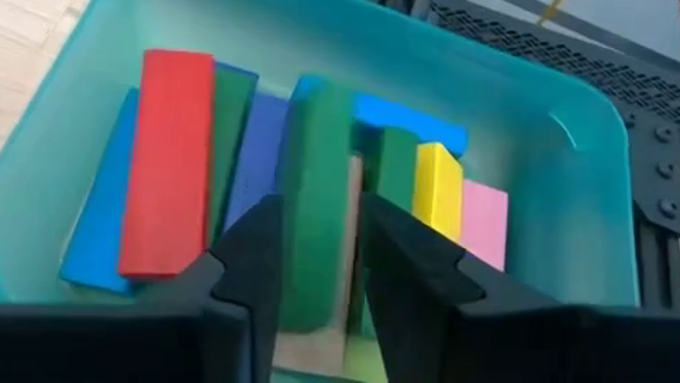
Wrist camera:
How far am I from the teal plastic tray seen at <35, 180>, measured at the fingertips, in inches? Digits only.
3.2
